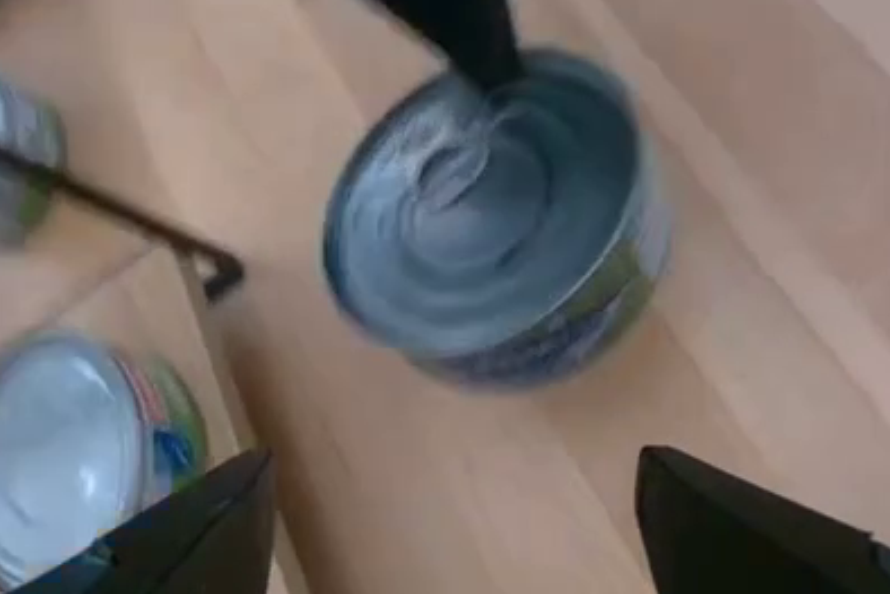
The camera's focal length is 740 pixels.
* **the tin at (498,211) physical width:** 83 mm.
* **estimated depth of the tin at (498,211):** 181 mm.
